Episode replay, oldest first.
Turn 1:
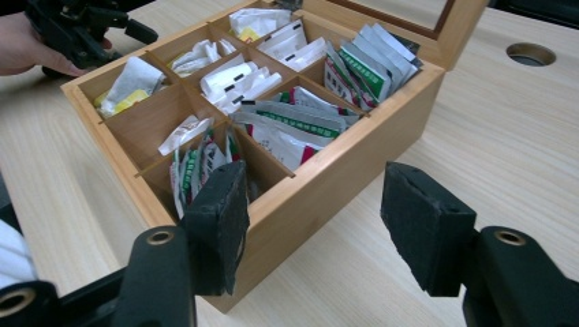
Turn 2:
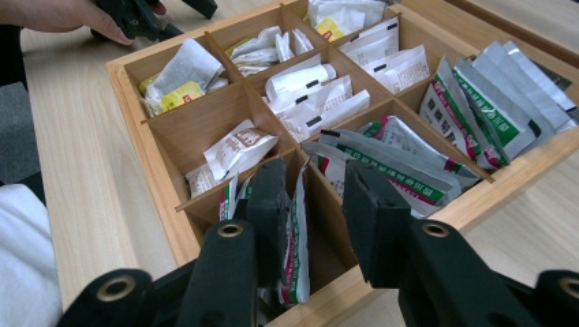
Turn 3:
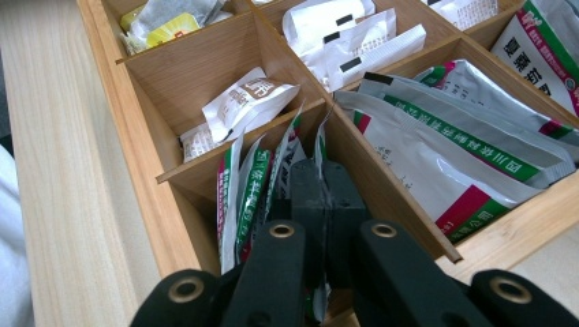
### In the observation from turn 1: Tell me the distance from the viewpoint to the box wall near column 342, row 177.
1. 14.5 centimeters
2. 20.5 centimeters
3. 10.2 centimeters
2

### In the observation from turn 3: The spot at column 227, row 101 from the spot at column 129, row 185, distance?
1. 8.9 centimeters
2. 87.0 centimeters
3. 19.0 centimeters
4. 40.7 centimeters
1

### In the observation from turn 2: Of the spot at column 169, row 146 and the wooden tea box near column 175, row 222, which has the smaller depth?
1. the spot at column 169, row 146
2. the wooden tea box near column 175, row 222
2

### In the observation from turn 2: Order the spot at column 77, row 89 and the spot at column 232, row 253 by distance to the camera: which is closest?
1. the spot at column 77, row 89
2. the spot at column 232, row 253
2

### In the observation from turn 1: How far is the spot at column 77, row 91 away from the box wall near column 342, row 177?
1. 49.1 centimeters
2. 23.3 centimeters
2

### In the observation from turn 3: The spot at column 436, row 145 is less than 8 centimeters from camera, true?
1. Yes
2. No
2

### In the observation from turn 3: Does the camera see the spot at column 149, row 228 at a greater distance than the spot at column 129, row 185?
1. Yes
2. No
2

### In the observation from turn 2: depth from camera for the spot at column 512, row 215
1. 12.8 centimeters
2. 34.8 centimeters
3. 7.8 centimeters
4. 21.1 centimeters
4

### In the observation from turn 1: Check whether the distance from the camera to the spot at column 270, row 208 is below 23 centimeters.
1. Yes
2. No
1

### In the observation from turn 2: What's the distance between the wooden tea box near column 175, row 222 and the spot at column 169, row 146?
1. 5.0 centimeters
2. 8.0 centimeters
2

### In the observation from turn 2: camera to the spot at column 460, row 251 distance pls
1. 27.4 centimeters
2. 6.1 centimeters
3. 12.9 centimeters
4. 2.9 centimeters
2

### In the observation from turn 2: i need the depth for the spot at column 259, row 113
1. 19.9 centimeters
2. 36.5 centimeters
1

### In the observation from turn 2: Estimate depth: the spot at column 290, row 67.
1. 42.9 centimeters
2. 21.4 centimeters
2

